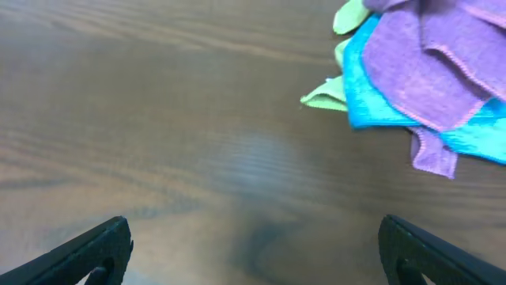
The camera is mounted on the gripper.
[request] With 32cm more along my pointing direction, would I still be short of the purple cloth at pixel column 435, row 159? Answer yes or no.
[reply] no
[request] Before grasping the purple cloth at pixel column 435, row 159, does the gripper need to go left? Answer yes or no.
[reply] no
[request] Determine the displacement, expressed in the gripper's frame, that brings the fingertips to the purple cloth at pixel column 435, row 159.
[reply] right by 16.6cm; down by 3.9cm; forward by 13.1cm
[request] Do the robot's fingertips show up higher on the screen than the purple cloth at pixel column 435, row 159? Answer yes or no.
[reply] no
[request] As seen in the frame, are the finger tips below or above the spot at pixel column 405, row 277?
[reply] above
